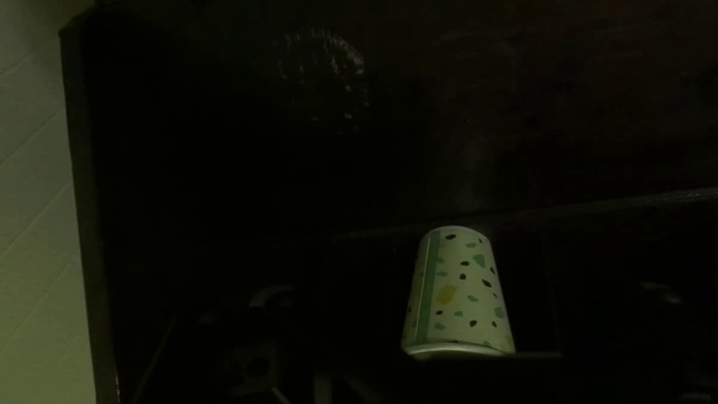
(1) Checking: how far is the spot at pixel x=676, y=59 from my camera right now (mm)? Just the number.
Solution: 239
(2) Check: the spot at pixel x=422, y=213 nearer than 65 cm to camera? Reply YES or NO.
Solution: YES.
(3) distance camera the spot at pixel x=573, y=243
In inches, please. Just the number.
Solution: 13.7
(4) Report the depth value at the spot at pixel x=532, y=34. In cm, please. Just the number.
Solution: 24.1
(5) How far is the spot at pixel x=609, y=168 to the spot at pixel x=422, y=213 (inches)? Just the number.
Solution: 5.3
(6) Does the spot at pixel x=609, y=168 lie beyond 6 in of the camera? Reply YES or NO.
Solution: YES.
